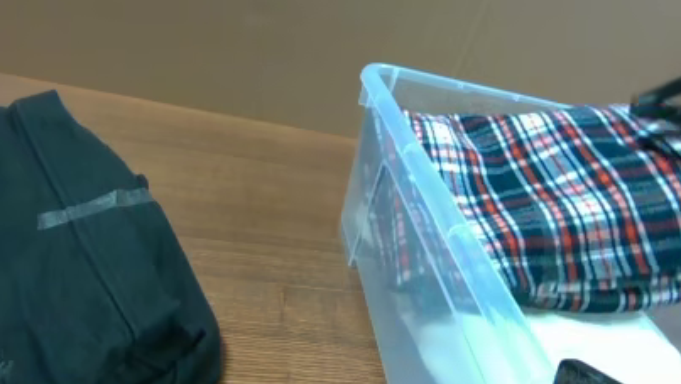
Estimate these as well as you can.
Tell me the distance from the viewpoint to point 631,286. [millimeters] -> 374mm.
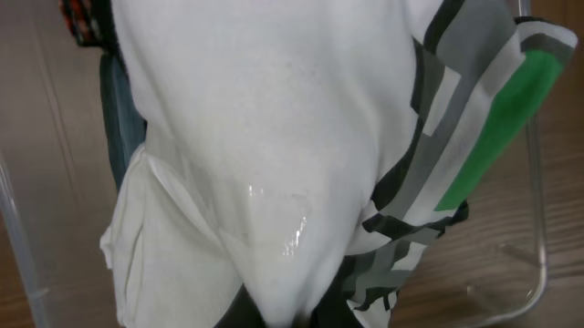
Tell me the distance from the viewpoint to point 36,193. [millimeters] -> 263mm.
